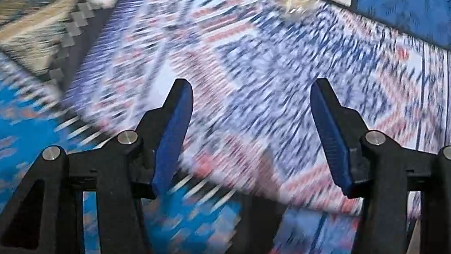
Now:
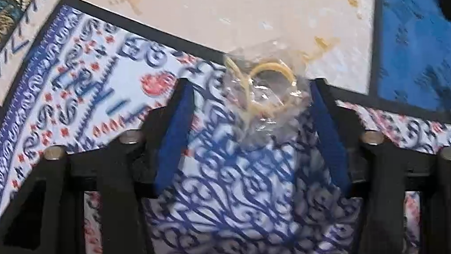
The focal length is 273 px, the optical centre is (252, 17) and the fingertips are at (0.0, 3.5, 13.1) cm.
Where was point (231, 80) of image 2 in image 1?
out of view
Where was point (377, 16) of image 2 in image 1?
out of view
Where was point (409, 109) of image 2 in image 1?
[377, 19]
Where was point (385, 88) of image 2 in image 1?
[361, 4]
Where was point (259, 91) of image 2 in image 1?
out of view
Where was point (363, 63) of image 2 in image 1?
out of view
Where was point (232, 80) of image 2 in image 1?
out of view
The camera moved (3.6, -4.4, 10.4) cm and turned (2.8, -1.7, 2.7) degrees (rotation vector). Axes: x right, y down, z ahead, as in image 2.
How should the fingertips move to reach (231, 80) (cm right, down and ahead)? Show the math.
In image 1: out of view, so can't triangulate
Estimated depth ≈ 12.9 cm
Right of the camera = (x - centre x) × depth / focal length = (231 - 252) × 12.9 / 273 = -1.0 cm
Down from the camera = (y - centre y) × depth / focal length = (80 - 17) × 12.9 / 273 = 3.0 cm
From the fingertips = (right, down, depth) - fingertips = (-1.0, 3.0, 12.9) - (0.0, 3.5, 13.1) = (-1.0, -0.5, -0.2) cm
Would the fingertips close on that exact spot? yes
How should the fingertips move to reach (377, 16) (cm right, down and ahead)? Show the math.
In image 1: out of view, so can't triangulate
Estimated depth ≈ 16.0 cm
Right of the camera ≈ 8.0 cm
Down from the camera ≈ 0.0 cm
From the fingertips = (right, down, depth) - fingertips = (8.0, 0.0, 16.0) - (0.0, 3.5, 13.1) = (8.0, -3.5, 2.9) cm
Would the fingertips close on that exact spot? no
